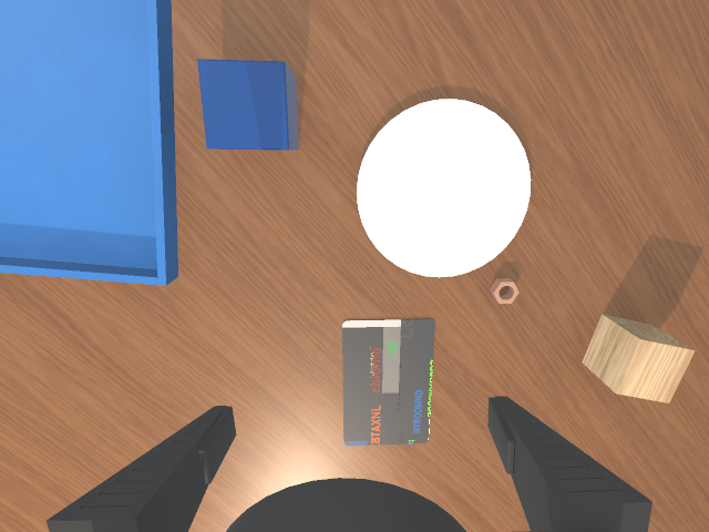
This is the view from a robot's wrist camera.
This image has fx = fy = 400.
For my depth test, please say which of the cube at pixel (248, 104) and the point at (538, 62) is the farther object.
The point at (538, 62), I'd say.
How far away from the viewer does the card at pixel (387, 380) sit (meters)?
It's about 0.241 meters away.
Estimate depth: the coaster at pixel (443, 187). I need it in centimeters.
Roughly 20.5 centimeters from the viewpoint.
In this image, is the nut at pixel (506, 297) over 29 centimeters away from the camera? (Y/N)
N
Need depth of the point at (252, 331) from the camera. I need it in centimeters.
Approximately 23.2 centimeters.
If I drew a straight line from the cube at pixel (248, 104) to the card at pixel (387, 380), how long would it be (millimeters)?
Estimated: 166 millimeters.
